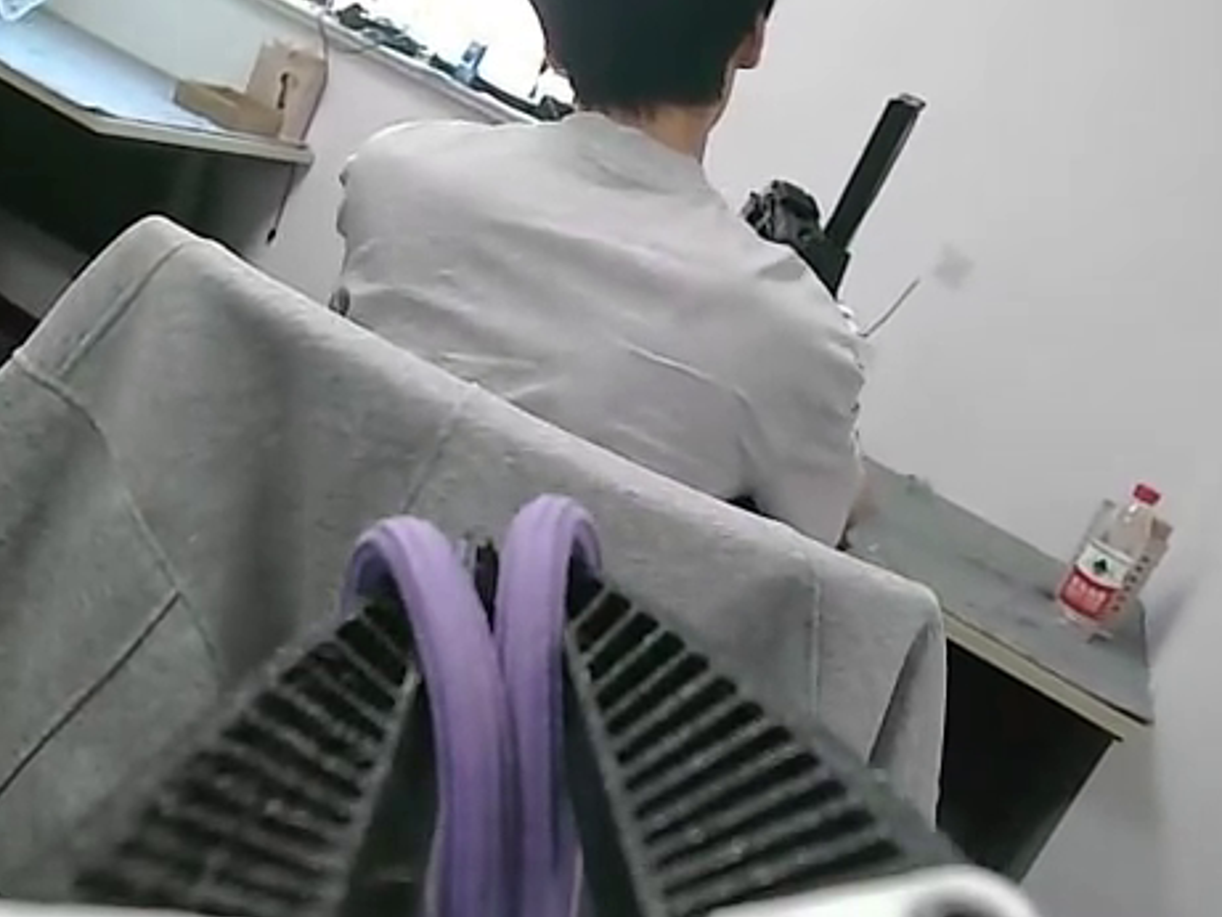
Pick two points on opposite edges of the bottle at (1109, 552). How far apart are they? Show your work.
Actual size ~ 9.3 cm
Edges: (1088, 539), (1146, 577)
Size in pixels = sqrt((1146 - 1088)**2 + (577 - 539)**2) = 69 px
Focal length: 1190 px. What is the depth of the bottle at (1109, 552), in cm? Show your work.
Distance = focal length * actual size / size in pixels = 1190 * 9.3 / 69 = 160.4 cm
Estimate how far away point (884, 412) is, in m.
2.093
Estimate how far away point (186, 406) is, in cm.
57.6
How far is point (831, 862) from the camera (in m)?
0.085
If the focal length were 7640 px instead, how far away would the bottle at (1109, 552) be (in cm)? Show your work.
Distance = focal length * actual size / size in pixels = 7640 * 9.3 / 69 = 1029.7 cm
